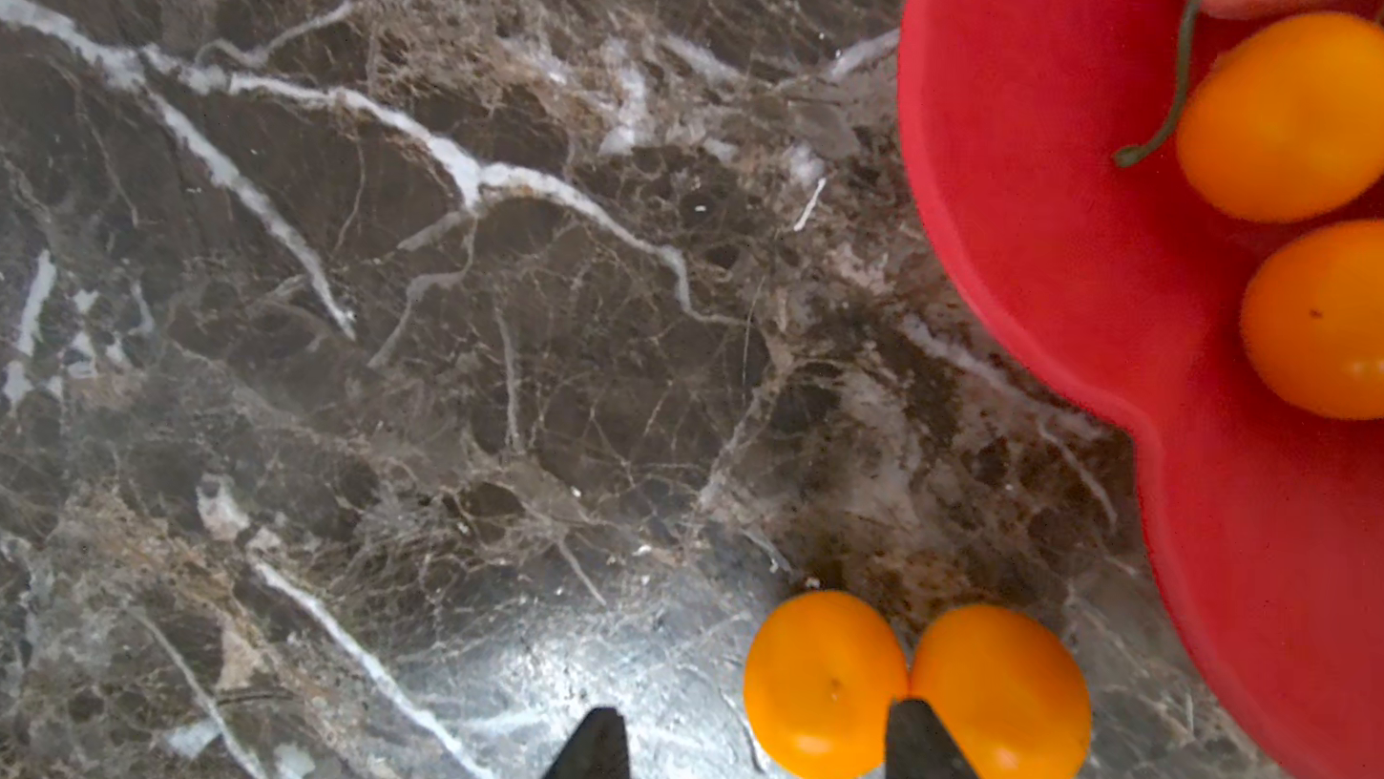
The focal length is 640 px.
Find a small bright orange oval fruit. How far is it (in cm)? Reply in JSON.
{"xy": [1296, 125], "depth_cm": 10.8}
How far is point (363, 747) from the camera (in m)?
0.16
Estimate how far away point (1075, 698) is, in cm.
11.7
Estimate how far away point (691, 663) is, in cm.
15.0
